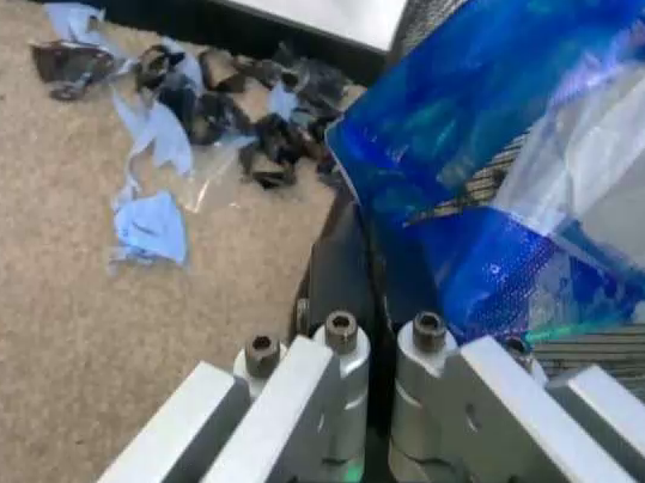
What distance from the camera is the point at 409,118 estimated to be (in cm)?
12.0

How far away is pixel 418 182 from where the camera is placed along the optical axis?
123 millimetres

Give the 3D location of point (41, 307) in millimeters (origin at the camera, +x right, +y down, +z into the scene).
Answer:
(-185, 33, 256)

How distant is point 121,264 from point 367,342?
26.0cm

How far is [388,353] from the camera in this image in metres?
0.095

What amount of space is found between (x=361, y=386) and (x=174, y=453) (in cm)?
4.2

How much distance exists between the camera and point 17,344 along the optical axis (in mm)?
240

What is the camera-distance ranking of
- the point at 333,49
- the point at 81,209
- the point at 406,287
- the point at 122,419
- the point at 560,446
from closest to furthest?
the point at 560,446
the point at 406,287
the point at 122,419
the point at 81,209
the point at 333,49

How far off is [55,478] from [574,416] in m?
0.255

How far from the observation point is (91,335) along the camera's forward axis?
0.860ft

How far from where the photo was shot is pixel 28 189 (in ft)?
0.958

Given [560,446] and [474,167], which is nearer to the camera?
[560,446]

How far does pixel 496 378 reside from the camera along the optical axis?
2.81 inches

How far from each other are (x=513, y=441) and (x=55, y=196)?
13.26 inches

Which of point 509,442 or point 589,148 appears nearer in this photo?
point 509,442

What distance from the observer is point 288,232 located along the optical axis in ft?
1.284

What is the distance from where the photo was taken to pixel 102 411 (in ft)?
0.799

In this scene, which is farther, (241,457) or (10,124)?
(10,124)

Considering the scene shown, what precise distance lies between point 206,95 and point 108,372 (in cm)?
24.4

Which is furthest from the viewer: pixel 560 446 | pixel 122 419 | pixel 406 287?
pixel 122 419

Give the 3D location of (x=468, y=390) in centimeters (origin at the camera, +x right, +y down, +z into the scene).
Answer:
(2.8, 2.2, 7.5)

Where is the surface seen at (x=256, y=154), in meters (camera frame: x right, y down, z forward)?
(-0.071, -0.070, 0.420)

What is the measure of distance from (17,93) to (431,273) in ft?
1.237
